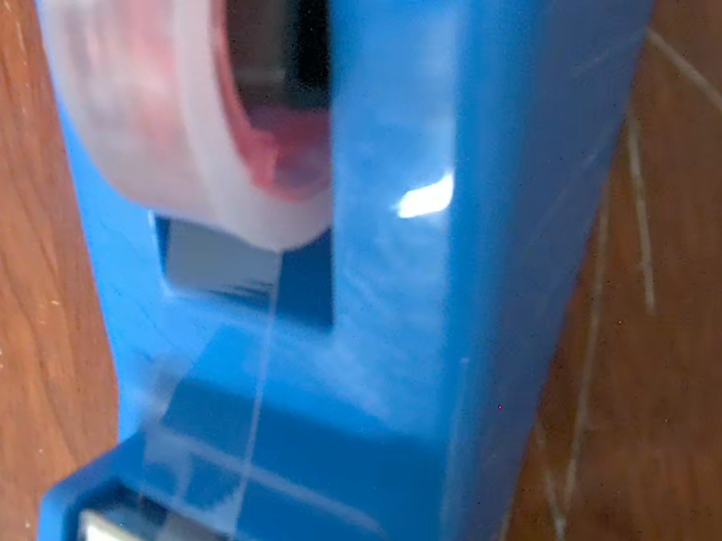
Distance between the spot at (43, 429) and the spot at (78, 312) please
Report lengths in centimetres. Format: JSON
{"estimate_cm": 2.7}

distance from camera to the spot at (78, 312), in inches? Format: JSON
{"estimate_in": 4.9}

